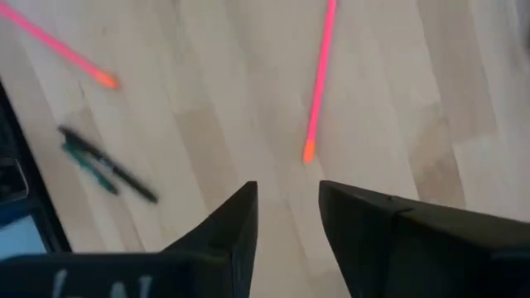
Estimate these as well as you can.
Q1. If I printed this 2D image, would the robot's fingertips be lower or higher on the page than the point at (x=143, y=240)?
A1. higher

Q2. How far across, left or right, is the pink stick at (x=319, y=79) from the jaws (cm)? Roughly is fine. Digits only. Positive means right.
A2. 5

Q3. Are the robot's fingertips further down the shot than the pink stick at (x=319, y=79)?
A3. yes

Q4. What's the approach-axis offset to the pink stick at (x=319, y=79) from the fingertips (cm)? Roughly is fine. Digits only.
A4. 20

